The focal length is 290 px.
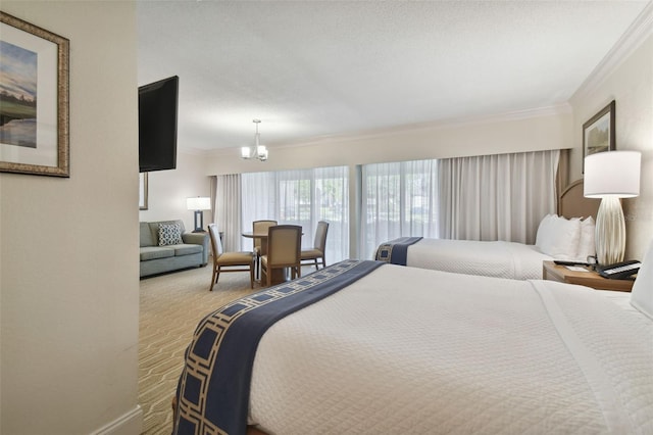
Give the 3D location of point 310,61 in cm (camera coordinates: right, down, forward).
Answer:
(-15, -143, 263)

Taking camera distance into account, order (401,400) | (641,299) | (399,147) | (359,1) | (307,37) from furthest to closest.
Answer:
(399,147) → (307,37) → (359,1) → (641,299) → (401,400)

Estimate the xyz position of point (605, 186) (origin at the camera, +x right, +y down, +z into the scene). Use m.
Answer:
(2.03, -0.23, 2.08)

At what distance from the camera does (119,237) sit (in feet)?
4.91

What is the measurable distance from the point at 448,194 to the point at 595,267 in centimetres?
254

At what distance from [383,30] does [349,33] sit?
252 mm

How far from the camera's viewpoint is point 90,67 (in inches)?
53.8

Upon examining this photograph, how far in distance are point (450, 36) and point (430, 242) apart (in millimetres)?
2504

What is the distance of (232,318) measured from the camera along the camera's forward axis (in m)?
1.27

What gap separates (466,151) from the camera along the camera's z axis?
173 inches

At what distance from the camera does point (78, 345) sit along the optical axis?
133 cm

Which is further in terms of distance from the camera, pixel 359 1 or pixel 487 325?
pixel 359 1

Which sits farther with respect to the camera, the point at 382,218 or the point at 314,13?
the point at 382,218

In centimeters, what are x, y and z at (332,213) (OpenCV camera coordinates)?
(11, -7, 577)

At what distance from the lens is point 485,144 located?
4.28m

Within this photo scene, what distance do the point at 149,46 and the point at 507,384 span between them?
10.3 feet

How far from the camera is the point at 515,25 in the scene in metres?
2.11

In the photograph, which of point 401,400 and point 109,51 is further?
point 109,51

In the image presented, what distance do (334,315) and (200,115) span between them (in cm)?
394

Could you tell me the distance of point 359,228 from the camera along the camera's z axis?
18.0 ft

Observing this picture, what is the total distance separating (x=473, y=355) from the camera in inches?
37.9

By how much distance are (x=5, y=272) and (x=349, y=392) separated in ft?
4.54

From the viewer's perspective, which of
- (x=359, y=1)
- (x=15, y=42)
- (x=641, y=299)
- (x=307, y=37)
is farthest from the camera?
(x=307, y=37)
